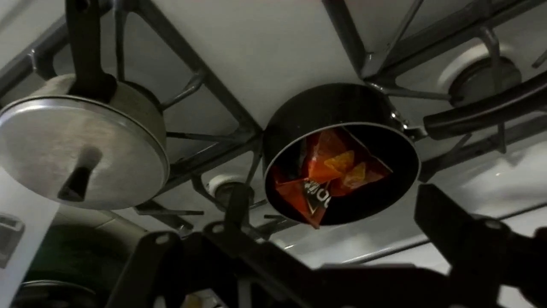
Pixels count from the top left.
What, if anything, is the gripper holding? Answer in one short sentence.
The gripper isn't holding anything.

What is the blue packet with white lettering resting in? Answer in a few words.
The packet is red-orange, in a black pot.

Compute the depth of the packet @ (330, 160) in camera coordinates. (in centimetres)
Around 34.5 cm

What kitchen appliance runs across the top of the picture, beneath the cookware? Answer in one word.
Stove

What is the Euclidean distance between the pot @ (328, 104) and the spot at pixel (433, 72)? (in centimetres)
Around 14.1 cm

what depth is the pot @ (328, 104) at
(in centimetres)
Around 33.5 cm

